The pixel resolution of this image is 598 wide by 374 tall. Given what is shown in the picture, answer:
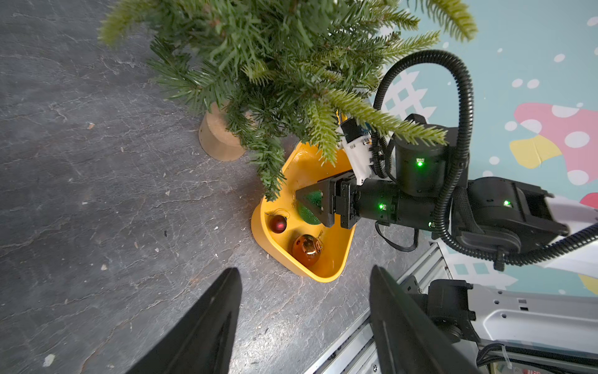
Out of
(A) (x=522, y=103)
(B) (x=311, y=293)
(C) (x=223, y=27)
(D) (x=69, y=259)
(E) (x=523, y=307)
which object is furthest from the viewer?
(A) (x=522, y=103)

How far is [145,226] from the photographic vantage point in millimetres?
257

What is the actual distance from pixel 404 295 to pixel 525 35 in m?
0.732

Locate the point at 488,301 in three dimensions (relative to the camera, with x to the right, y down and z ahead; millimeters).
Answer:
(251, 148, 278)

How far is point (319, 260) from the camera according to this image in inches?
14.68

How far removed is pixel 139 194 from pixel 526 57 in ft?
2.689

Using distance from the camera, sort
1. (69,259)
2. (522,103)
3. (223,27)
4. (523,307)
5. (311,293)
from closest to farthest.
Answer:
(223,27) < (69,259) < (523,307) < (311,293) < (522,103)

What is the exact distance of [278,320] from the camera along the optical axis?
309 mm

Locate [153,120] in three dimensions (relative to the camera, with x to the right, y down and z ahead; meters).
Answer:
(-0.218, -0.087, 0.310)

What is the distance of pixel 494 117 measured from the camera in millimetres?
540

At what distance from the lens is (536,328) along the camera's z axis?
23.9 cm

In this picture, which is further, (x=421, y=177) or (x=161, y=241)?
(x=161, y=241)

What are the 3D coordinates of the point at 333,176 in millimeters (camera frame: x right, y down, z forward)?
(51, -8, 315)

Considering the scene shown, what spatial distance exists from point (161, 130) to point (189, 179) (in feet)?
0.268

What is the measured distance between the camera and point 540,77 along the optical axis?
475 mm

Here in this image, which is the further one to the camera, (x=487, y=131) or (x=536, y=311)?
(x=487, y=131)

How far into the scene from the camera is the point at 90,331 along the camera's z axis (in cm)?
20.0

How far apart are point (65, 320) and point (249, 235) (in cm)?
19.8

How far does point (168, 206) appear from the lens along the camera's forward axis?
0.280 metres

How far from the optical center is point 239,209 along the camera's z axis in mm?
339

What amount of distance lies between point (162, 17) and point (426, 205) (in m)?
0.268

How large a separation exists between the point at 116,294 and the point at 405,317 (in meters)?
0.284

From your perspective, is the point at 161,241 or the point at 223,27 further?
the point at 161,241
